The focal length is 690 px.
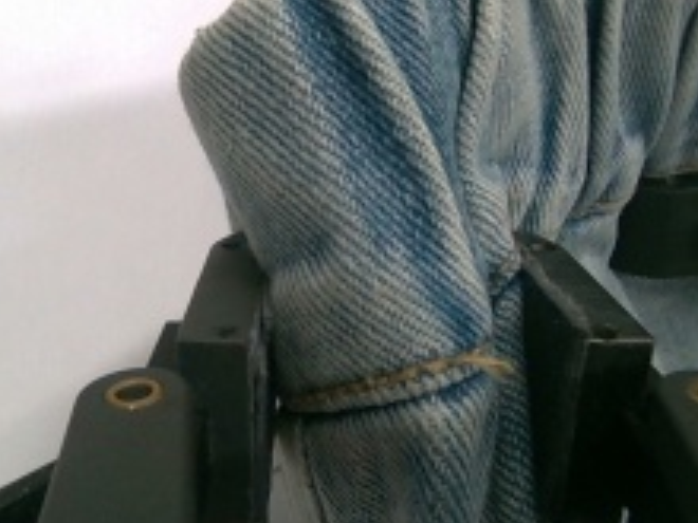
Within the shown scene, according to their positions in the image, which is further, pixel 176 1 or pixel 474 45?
pixel 176 1

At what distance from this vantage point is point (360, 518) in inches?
3.29

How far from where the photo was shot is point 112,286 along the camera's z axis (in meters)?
0.171

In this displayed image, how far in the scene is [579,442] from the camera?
7.6 centimetres

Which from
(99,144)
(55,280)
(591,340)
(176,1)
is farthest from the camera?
(176,1)

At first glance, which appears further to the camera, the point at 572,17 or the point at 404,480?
the point at 572,17

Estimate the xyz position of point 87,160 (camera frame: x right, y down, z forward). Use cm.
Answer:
(-7.4, -2.9, 18.9)

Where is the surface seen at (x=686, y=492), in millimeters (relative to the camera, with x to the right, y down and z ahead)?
(30, 20, 62)

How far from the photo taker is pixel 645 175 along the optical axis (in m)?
0.141

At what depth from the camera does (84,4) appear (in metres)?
0.223

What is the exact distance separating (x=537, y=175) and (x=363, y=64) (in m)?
0.044

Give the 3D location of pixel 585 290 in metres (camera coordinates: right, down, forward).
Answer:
(0.027, 0.003, 0.082)

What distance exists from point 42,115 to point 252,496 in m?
0.151

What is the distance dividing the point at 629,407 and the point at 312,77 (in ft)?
0.157

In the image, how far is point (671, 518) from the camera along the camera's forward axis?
0.223 ft

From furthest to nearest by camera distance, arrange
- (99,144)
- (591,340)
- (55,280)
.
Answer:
(99,144), (55,280), (591,340)

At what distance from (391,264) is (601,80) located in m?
0.055

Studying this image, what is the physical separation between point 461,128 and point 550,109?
0.078ft

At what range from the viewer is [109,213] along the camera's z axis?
182mm

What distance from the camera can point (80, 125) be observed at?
19.5 cm

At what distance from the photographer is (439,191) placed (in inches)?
3.06

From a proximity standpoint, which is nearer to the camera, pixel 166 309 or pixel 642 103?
pixel 642 103

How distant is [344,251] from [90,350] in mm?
105
